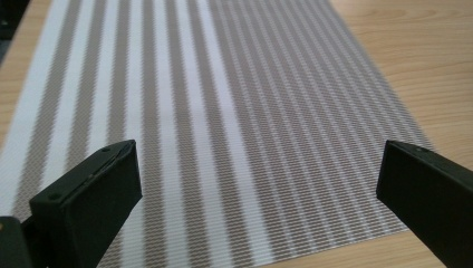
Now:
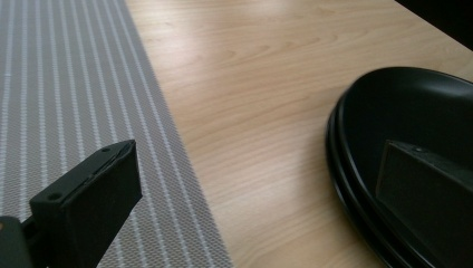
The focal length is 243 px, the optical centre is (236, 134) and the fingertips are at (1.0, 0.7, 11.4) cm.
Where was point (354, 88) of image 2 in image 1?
out of view
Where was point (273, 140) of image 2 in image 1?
[462, 88]
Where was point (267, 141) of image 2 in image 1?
[455, 87]
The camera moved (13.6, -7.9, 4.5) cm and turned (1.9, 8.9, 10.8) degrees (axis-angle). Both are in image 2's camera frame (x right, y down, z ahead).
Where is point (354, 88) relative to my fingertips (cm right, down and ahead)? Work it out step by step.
Match in image 1: out of view, so can't triangulate
Depth: about 21.2 cm
Right of the camera = (x - centre x) * depth / focal length = (354 - 236) * 21.2 / 243 = 10.3 cm
Down from the camera = (y - centre y) * depth / focal length = (88 - 134) * 21.2 / 243 = -4.0 cm
From the fingertips = (right, down, depth) - fingertips = (10.3, -4.0, 21.2) - (1.0, 0.7, 11.4) = (9.3, -4.7, 9.8) cm
If I closed now, would that point be between the fingertips? no
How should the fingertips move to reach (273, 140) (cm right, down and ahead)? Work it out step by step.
Match in image 1: (462, 88)
Lens distortion: small
Without the rotation = (462, 88) rotated by (-1.9, -8.9, -10.8) degrees = (389, 68)
Shift in x = 389 - 273 = 116 px
Pixels from centre = 389 - 236 = 153 px
Depth = (focal length * move right - pixels from centre * move ahead) / shift = (243 * 13.6 - 153 * 4.5) / 116 = (3304.8 - 688.5) / 116 = 2616.3 / 116 = 22.6 cm
Right of the camera = (x - centre x) * depth / focal length = (273 - 236) * 22.6 / 243 = 3.4 cm
Down from the camera = (y - centre y) * depth / focal length = (140 - 134) * 22.6 / 243 = 0.6 cm
From the fingertips = (right, down, depth) - fingertips = (3.4, 0.6, 22.6) - (1.0, 0.7, 11.4) = (2.4, -0.1, 11.2) cm
If I closed now, would that point be between the fingertips? no
